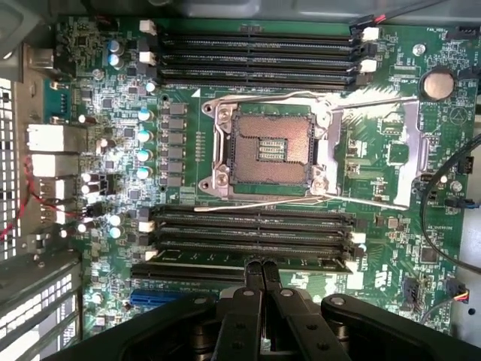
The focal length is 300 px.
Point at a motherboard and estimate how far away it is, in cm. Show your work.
Pixel: (216, 144)
Endpoints: (37, 176), (428, 181)
Size in the image = sqrt((428 - 37)^2 + (181 - 176)^2) = 391 px
True size ≈ 26.4 cm
Distance from the camera = focal length * true size / size in the image = 300 * 26.4 / 391 = 20.3 cm
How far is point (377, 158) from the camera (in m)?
0.21
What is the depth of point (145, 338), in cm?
8.0
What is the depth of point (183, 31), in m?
0.21
